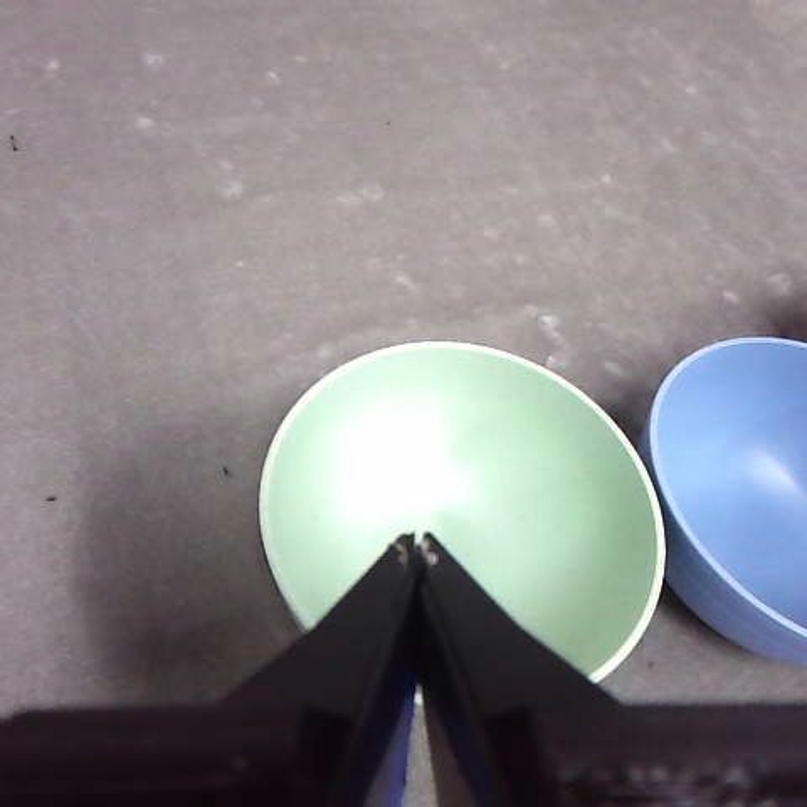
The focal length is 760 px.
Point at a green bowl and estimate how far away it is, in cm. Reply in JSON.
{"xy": [454, 441], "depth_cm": 35.2}
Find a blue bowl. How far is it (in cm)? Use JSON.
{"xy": [794, 461], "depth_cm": 39.1}
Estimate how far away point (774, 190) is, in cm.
56.3
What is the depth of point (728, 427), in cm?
39.0
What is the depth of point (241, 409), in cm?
37.7
